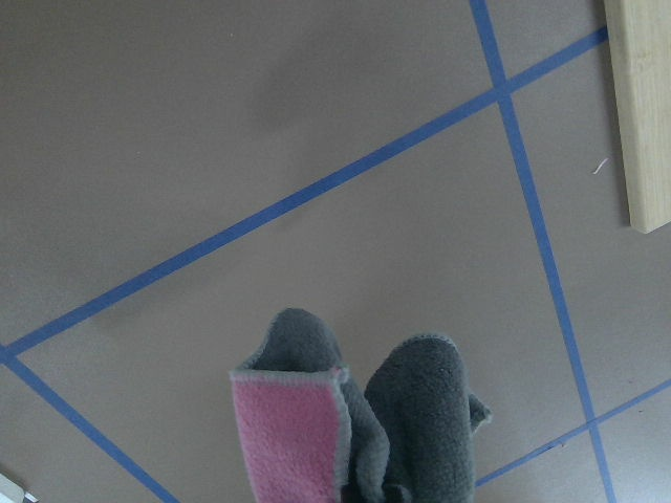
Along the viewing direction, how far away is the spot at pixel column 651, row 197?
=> That's 38.7 cm.
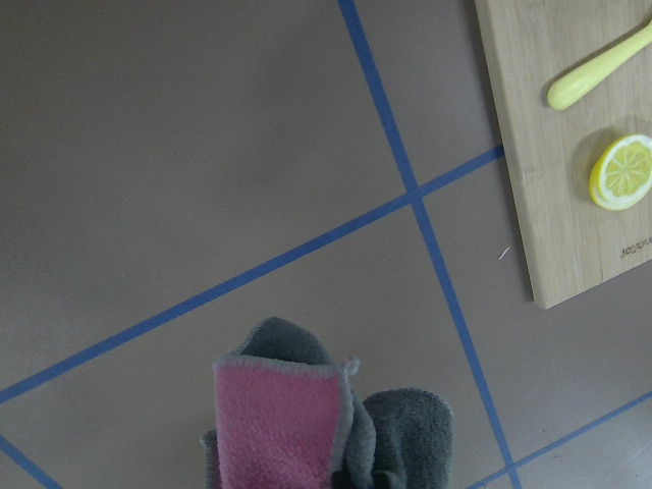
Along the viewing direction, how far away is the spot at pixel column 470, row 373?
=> That's 48.6 cm.
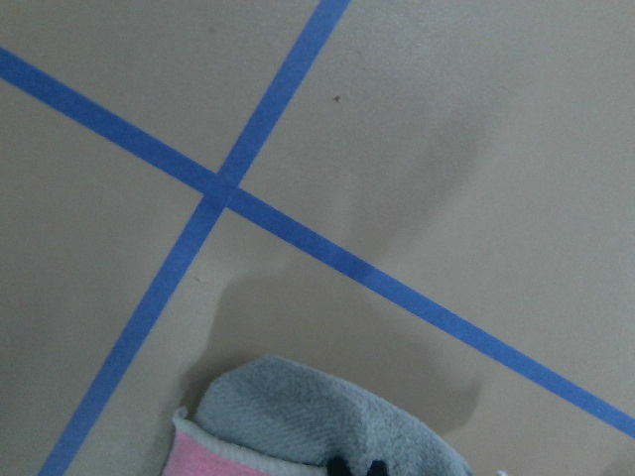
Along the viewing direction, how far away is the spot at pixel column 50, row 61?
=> That's 16.9 cm.
